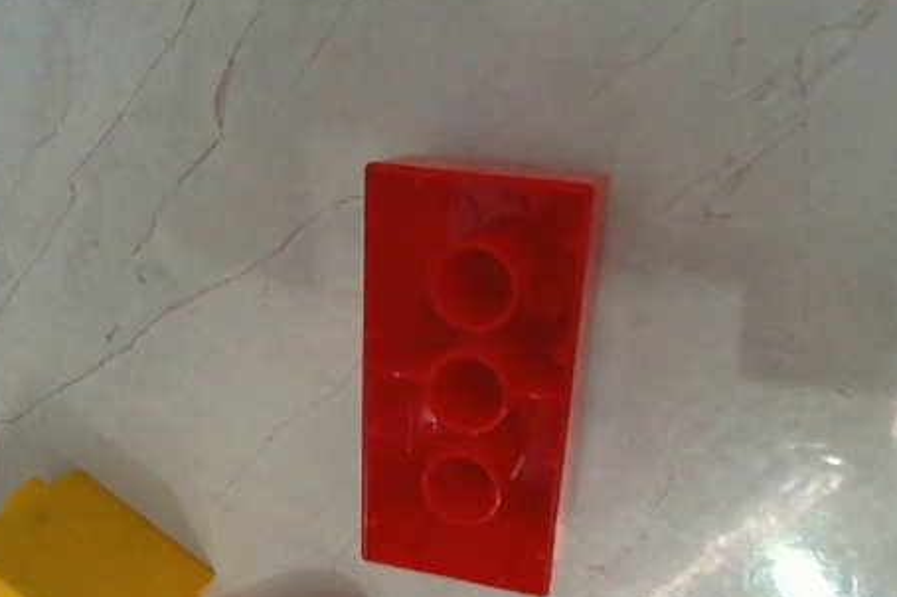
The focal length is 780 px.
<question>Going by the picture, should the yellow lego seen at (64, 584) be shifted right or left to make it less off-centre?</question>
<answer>right</answer>
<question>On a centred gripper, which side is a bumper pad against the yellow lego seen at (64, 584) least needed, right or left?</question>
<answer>right</answer>
